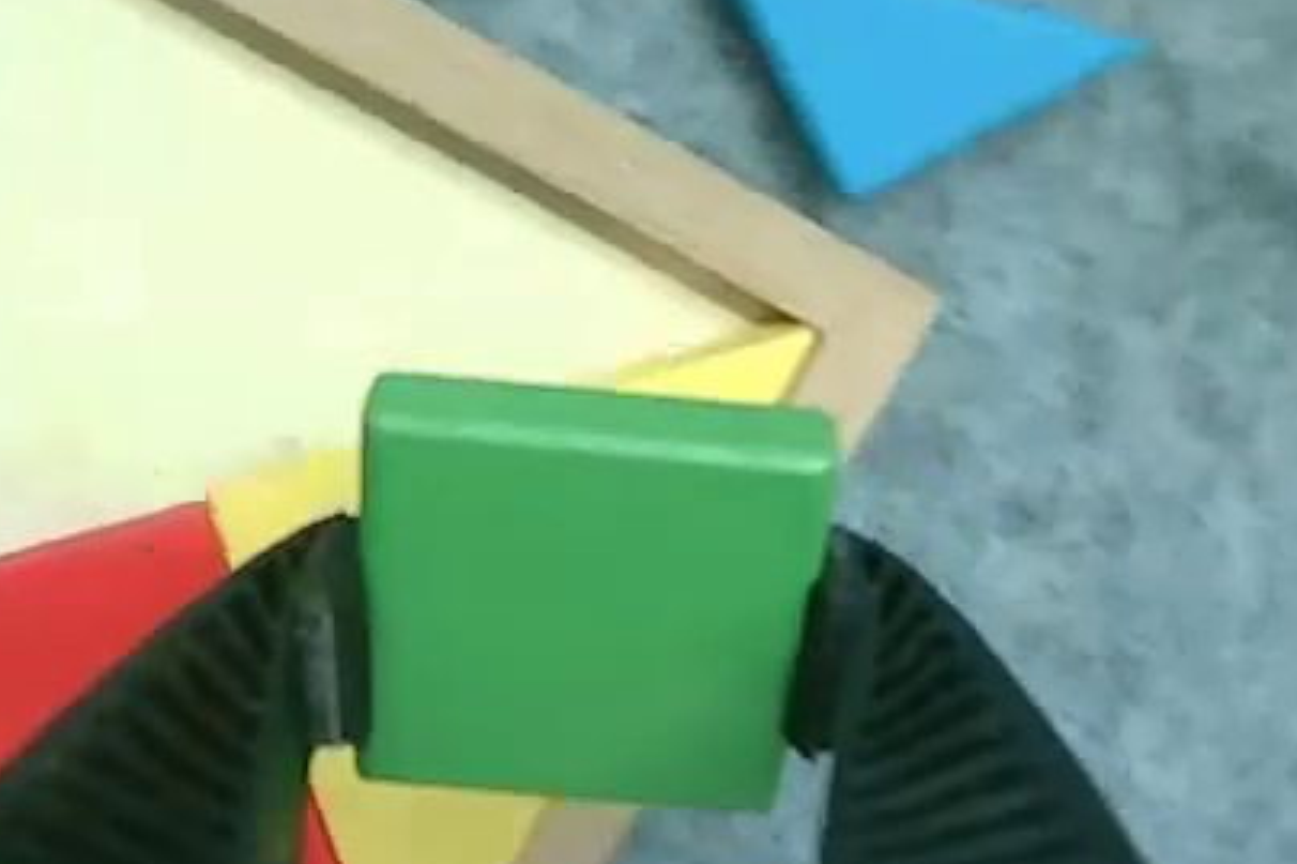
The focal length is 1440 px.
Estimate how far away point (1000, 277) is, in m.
0.160
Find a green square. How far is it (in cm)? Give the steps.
Position in the image: (589, 560)
Endpoints: (365, 574), (800, 613)
Apparent size = √((800 − 365)² + (613 − 574)²) = 437 px
Real size ≈ 3.5 cm
Depth = focal length × real size / apparent size = 1440 × 3.5 / 437 = 11.5 cm
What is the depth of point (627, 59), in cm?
15.6
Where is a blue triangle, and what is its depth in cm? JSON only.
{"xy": [894, 69], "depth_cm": 14.6}
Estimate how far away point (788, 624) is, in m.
0.115
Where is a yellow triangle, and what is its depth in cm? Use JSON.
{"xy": [425, 855], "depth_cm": 16.2}
